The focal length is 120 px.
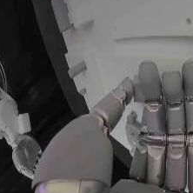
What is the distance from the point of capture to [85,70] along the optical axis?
0.248m

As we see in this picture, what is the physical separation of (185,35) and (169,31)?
0.048ft

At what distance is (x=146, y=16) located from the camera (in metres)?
0.094

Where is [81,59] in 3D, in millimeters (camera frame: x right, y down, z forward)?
(-32, -61, 244)

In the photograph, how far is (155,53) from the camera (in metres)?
0.108

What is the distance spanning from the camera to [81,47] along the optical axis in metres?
0.242

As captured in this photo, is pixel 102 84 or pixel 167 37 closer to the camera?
pixel 167 37

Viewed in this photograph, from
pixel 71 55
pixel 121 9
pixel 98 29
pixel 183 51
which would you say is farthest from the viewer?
pixel 71 55

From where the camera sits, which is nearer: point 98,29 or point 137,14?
point 137,14

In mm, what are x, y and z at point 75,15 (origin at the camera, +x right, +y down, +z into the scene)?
(-37, -100, 171)

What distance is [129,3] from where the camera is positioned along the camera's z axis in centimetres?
10.3

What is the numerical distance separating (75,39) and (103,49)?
10.1 cm

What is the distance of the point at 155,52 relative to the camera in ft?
0.356

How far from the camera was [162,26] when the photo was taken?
85 mm

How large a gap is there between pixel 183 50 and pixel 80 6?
0.144 m

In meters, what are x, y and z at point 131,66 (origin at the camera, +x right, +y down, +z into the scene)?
(0.044, -0.031, 0.146)

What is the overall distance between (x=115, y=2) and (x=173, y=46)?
0.074m

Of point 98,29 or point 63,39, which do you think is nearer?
point 98,29

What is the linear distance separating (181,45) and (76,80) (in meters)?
0.275

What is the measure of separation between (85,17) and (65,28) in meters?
0.064

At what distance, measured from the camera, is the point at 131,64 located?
14.4 cm

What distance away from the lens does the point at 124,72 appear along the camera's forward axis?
6.39 inches

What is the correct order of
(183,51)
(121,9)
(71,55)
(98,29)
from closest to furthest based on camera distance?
(183,51), (121,9), (98,29), (71,55)
